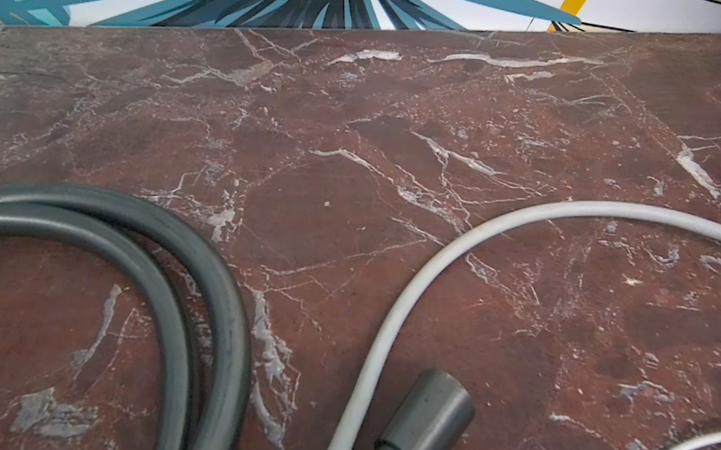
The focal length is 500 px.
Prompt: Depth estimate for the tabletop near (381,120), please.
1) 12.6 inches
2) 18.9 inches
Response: 1)

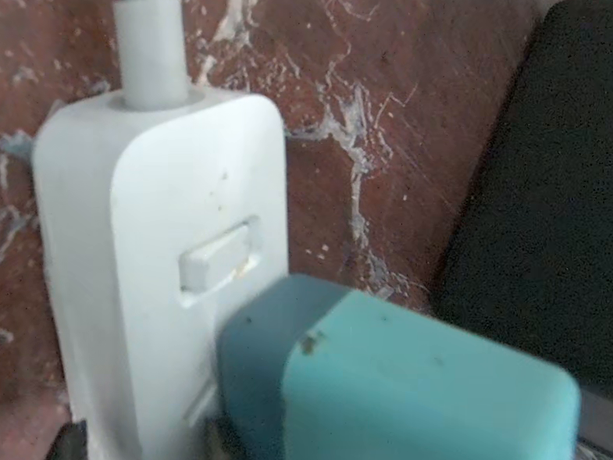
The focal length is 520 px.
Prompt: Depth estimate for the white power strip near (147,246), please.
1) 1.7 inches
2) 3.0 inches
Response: 2)

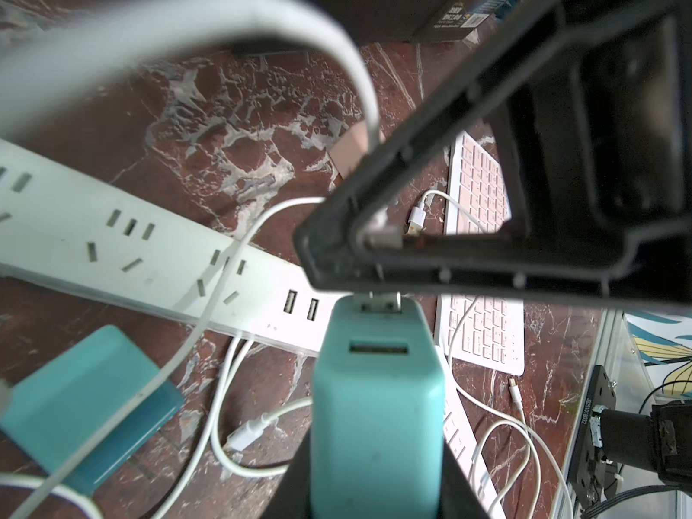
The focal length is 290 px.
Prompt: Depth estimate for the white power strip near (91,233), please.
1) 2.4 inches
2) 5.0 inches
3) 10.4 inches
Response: 2)

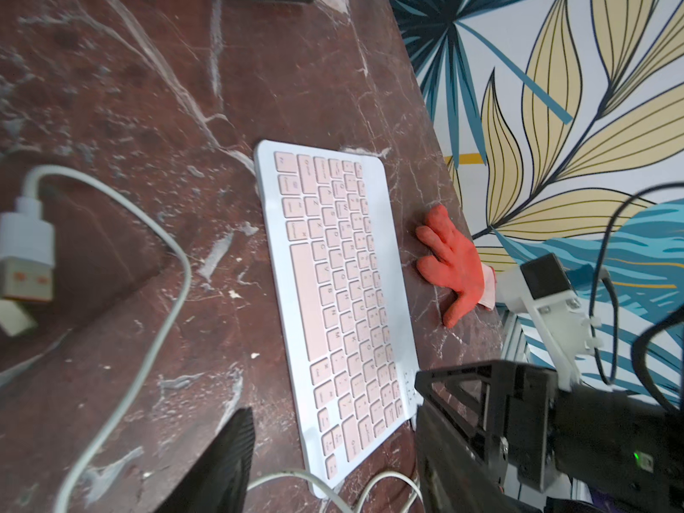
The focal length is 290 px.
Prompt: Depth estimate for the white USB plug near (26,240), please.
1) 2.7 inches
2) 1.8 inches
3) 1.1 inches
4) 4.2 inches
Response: 4)

